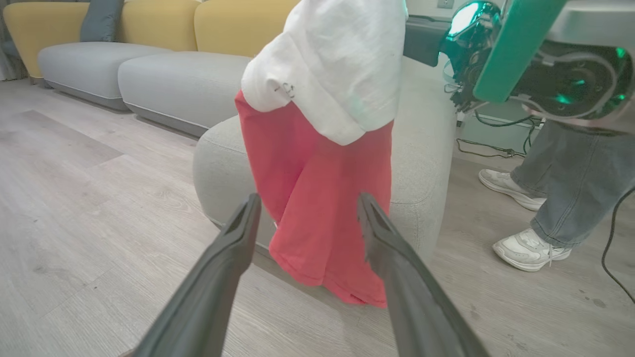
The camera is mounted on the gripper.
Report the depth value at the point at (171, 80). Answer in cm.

About 118.5 centimeters

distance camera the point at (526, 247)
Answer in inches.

About 27.1 inches

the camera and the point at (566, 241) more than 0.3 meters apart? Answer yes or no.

Yes

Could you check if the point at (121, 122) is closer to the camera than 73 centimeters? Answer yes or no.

No

